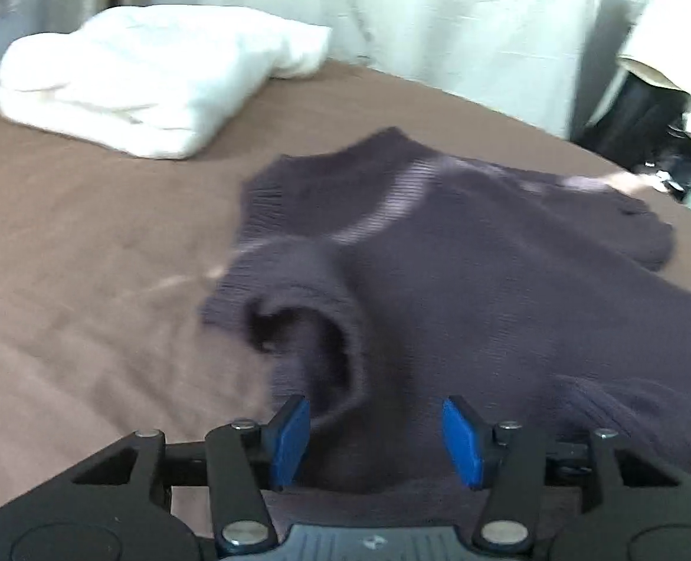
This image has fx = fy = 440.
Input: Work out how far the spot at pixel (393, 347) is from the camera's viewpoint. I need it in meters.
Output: approximately 0.250 meters
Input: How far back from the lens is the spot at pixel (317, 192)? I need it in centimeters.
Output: approximately 33.0 centimeters
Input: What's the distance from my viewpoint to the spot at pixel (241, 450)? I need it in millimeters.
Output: approximately 90 millimeters
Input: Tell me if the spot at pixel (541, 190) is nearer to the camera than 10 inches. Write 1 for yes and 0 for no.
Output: 0
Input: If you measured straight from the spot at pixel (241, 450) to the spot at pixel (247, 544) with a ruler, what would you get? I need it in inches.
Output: approximately 1.3 inches
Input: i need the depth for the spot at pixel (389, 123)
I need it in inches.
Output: approximately 20.4 inches
